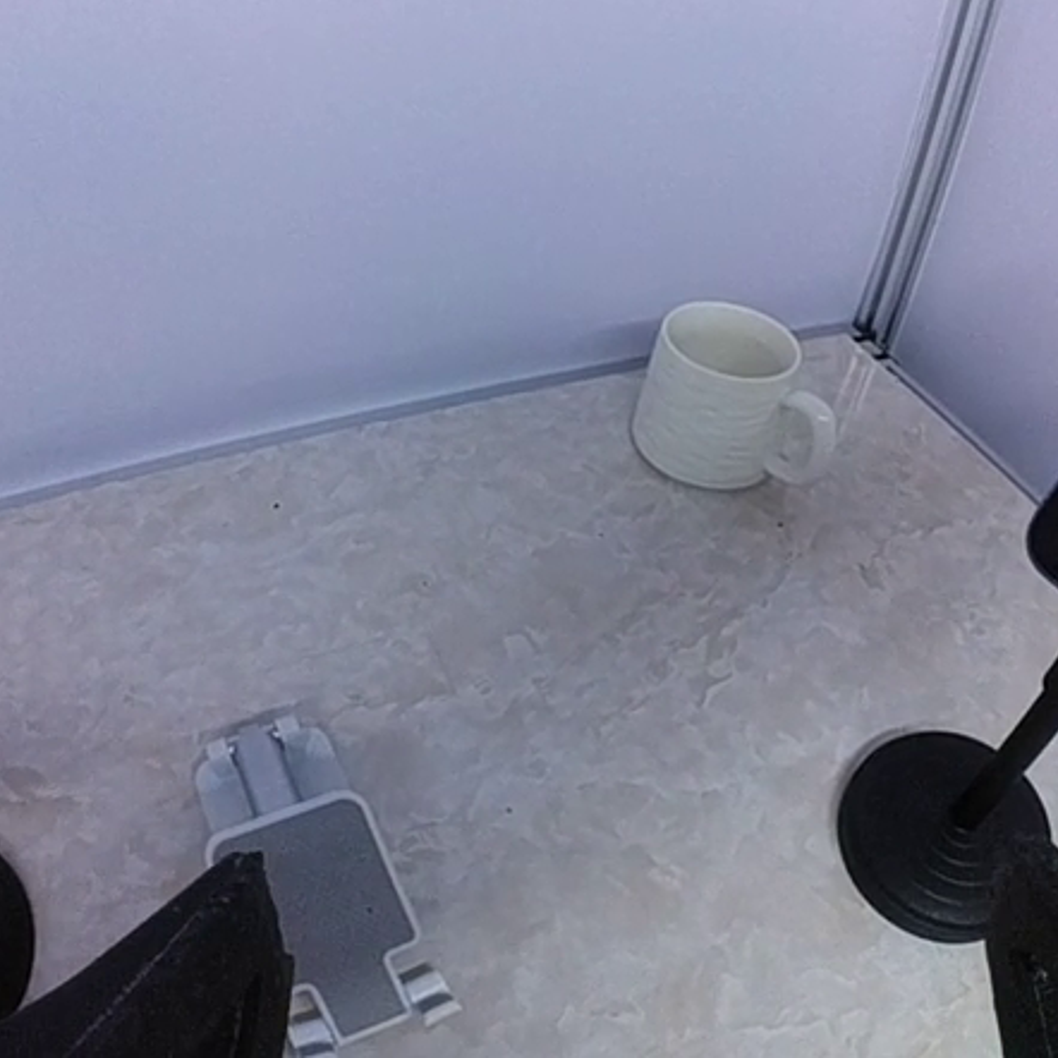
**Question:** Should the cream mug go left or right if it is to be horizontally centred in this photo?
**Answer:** Left

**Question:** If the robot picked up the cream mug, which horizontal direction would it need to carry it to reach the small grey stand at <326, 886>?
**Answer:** Left

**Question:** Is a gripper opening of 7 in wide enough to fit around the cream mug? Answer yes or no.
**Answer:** Yes

